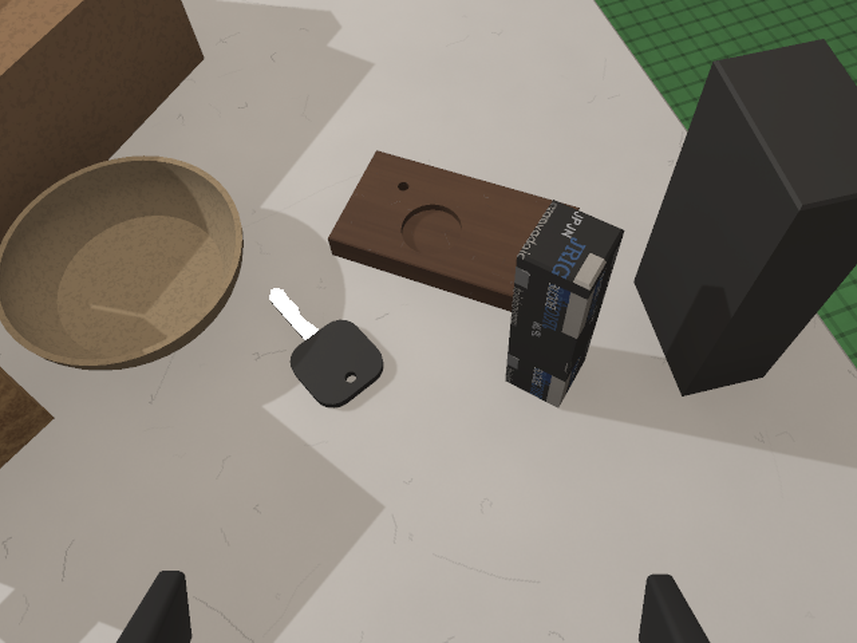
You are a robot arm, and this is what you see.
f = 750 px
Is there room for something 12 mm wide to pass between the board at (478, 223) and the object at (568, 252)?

no

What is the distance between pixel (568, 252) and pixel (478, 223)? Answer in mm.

91

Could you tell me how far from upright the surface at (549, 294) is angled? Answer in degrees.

0

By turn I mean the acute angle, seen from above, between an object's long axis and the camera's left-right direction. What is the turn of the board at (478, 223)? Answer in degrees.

22

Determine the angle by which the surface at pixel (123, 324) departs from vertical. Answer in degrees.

90

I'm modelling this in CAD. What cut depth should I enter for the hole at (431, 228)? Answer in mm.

3

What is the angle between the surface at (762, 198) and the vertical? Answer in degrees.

0

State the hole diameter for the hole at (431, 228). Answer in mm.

22

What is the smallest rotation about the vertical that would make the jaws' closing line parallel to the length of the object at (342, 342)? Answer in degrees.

49

